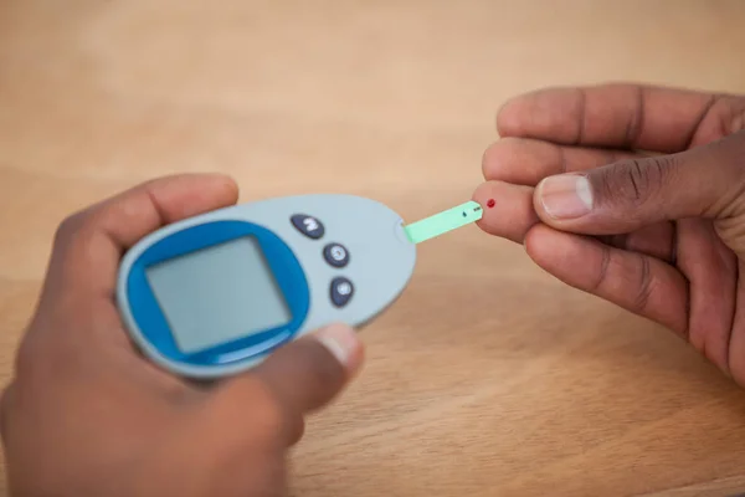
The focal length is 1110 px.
Between the point at (699, 26) and the green test strip, which is at greater depth? the point at (699, 26)
Estimate the camera's range to the glucometer display screen. Roughly is fine. 34 cm
I need the actual distance from the point at (275, 82) to the glucometer display screen near (217, 295), not the on-screen one. Roughly is fine. 14 cm
Please tell me the depth of the blue plastic casing near (286, 267) as seen from the camera. Roughly is fine. 34 cm
Work out how far the point at (275, 82) is from the camera's viewpoint. Roughly is fine. 45 cm
What is the distance between the camera and the point at (175, 117)? Roughly is fine. 43 cm
